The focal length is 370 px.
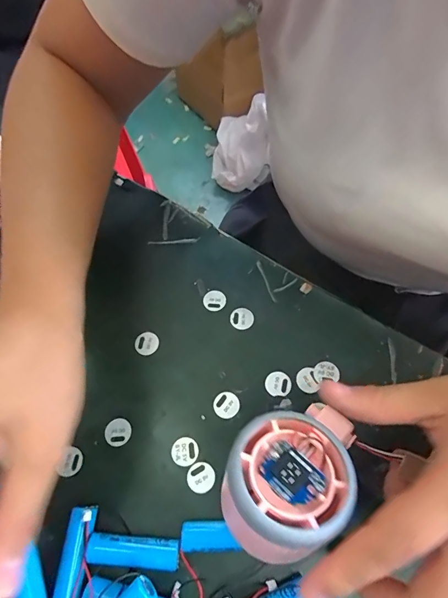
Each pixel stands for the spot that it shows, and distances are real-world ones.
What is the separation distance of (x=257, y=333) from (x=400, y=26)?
18.1 centimetres

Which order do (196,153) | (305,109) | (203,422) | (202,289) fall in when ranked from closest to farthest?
(305,109), (203,422), (202,289), (196,153)

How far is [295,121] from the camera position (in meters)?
0.21

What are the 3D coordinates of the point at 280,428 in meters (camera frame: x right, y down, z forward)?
(0.028, 0.064, 0.185)

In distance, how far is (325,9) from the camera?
0.546 feet

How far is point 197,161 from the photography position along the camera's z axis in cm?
154.4

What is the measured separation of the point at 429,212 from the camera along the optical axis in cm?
19.7

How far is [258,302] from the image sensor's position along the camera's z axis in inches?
10.66

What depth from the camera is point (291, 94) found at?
8.22 inches

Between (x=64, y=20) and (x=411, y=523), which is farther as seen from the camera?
(x=64, y=20)

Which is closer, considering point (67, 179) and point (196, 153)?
point (67, 179)

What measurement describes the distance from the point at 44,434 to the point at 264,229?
0.907ft

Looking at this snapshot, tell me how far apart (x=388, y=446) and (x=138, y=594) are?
150 millimetres

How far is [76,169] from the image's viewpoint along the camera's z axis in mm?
251

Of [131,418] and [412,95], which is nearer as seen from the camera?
[412,95]

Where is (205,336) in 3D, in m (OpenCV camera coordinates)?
(-0.013, 0.027, 0.263)

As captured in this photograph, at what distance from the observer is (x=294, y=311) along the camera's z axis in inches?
10.52

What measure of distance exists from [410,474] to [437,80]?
18.9 cm

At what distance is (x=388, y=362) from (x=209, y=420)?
123mm

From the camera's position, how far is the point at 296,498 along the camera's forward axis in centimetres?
16.6

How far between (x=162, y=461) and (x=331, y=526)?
0.11 meters

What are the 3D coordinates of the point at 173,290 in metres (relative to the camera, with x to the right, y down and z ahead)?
(-0.038, -0.006, 0.281)

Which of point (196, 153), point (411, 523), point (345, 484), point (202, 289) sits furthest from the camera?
point (196, 153)
